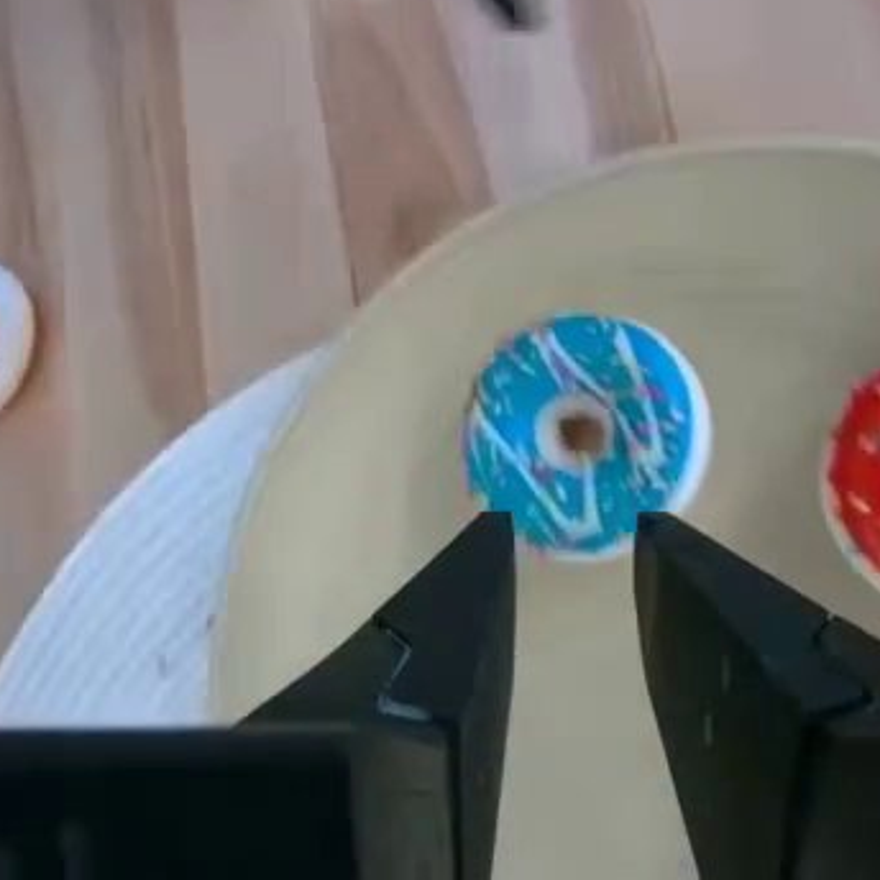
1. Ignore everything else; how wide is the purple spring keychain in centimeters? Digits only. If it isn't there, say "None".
None
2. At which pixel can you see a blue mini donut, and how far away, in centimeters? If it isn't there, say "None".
(584, 466), 15.8 centimetres
